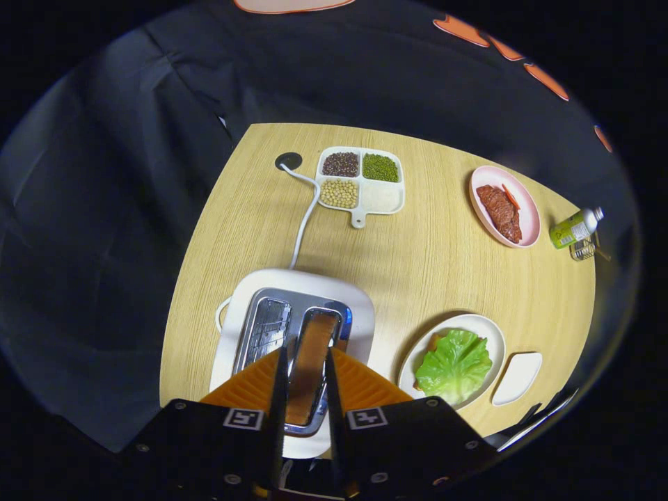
What's farther from the viewpoint: the plate located at (485, 330) or the divided dish located at (361, 182)?
Answer:
divided dish
What's farther from the viewpoint: the leafy greens located at (454, 365) or the counter located at (433, 264)?
Answer:
counter
What's farther from the viewpoint: the spot at pixel (354, 407) or the spot at pixel (284, 282)?
Answer:
spot at pixel (284, 282)
What's farther from the viewpoint: the spot at pixel (121, 268) or the toaster located at (300, 306)?
Answer:
spot at pixel (121, 268)
What's farther from the viewpoint: the spot at pixel (200, 321) or the spot at pixel (349, 167)?
Answer:
spot at pixel (349, 167)
need distance the divided dish located at (361, 182) to the toaster located at (300, 306)
[cm]
Answer:
30.8
Guess how far the spot at pixel (190, 375) is from the lens. [cm]
Answer:
29.2
I'd like to know the distance between the leafy greens located at (454, 365) and the plate located at (485, 330). [cm]
Answer:
9.1
